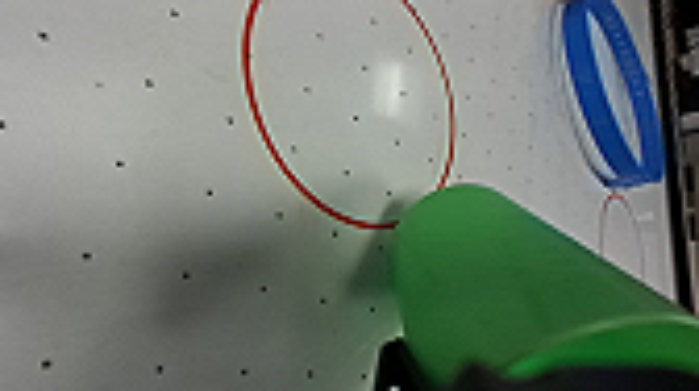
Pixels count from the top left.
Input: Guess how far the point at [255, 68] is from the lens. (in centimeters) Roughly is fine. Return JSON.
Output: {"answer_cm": 13}
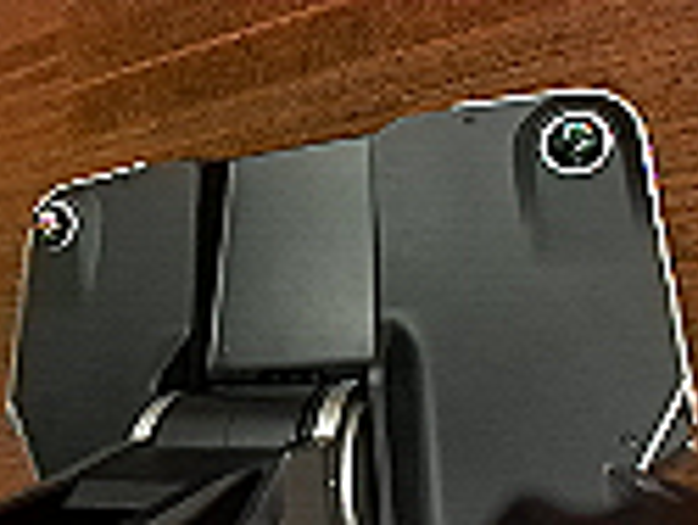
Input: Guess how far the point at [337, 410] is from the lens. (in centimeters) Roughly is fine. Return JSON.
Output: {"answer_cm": 37}
